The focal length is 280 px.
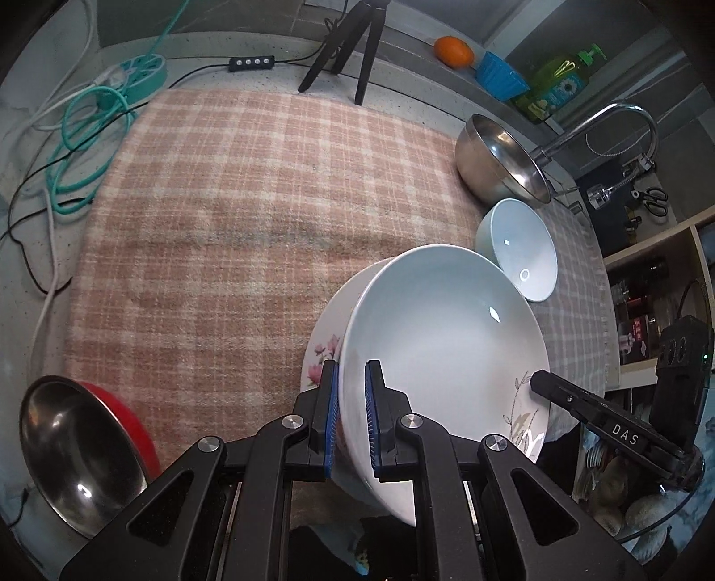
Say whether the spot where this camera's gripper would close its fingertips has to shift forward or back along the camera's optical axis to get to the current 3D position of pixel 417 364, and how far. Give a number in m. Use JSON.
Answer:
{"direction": "forward", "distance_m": 0.020}

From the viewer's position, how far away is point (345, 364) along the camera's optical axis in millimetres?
117

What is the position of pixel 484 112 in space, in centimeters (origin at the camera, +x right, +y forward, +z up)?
(26.4, 41.4, 36.8)

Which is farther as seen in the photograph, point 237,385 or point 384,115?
point 384,115

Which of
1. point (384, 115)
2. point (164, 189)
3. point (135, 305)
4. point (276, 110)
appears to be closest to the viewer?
point (135, 305)

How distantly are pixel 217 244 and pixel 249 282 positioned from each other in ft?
0.129

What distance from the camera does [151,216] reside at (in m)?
0.167

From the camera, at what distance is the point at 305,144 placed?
23.8 cm

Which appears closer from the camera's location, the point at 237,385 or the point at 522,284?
the point at 237,385

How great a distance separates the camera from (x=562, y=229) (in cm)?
42.7

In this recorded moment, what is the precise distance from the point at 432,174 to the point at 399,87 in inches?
9.40

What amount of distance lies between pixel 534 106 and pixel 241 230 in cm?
63.0

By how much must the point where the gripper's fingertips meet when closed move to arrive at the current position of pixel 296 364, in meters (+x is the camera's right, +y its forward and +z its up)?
(-0.039, 0.055, -0.013)

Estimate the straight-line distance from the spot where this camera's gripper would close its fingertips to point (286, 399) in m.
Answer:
0.075

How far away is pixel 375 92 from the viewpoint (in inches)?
14.35

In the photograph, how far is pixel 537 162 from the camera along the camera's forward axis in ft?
1.184

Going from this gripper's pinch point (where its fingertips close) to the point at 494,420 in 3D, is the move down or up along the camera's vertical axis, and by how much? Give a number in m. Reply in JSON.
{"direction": "down", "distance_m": 0.051}

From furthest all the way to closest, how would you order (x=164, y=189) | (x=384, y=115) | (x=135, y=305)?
(x=384, y=115) → (x=164, y=189) → (x=135, y=305)

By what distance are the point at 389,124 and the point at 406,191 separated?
112 millimetres

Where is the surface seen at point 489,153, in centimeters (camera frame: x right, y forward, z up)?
(14.4, 23.5, 15.0)

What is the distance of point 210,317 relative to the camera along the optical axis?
6.79 inches

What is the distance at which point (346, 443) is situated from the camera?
10.7 cm

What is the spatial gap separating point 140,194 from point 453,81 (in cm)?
51.1

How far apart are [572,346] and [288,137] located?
0.501 meters

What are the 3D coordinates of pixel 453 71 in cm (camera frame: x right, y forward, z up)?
(18.0, 34.5, 40.4)

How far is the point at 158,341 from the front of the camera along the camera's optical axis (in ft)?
0.504

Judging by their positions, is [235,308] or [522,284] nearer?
[235,308]
